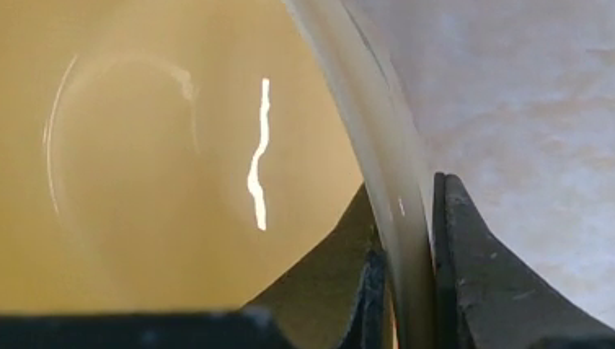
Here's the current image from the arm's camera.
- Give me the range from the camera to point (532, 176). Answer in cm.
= 38.6
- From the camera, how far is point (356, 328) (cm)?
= 7.9
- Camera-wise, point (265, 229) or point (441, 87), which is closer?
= point (265, 229)
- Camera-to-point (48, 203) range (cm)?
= 23.9
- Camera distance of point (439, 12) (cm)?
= 37.9
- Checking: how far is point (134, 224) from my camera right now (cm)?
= 23.3
